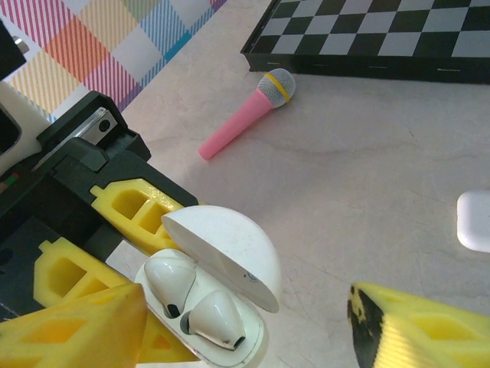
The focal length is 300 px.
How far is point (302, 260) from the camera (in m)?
0.340
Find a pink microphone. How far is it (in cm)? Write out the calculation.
Position in the image: (274, 91)
Opposite edges: (222, 149), (289, 73)
Size in the image = √((289 - 222)² + (149 - 73)²) = 101 px
Real size ≈ 14.9 cm
Distance from the camera = focal length × real size / size in the image = 300 × 14.9 / 101 = 44.3 cm
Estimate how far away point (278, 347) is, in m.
0.308
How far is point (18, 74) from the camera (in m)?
0.540
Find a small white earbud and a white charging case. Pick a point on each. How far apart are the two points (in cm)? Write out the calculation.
Small white earbud: pixel (215, 320), depth ≈ 8.0 cm
White charging case: pixel (233, 254), depth ≈ 8.2 cm
Offset across the image ≈ 1.8 cm
Depth offset = 8.2 - 8.0 = 0.2 cm
Straight-line distance = √(offset across the image² + depth offset²) = √(1.8² + 0.2²) = 1.8 cm
